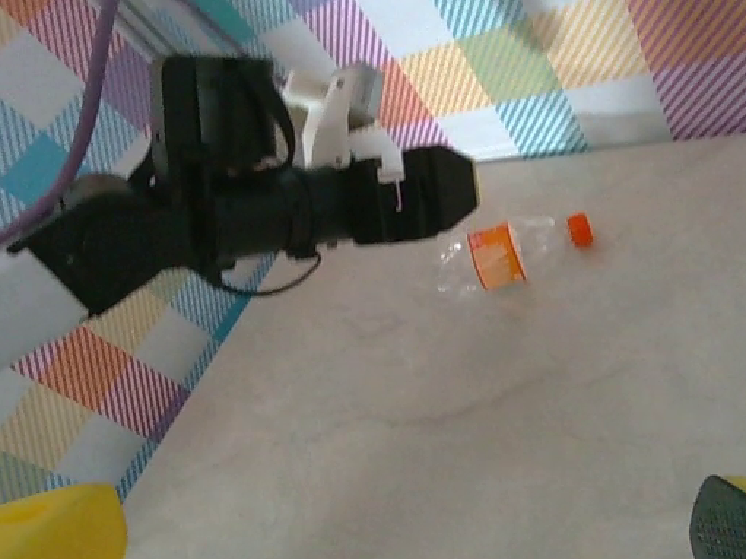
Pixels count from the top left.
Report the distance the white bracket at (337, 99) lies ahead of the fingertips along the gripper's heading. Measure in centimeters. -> 34.7
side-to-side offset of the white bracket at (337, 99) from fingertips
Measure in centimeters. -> 4.6 left
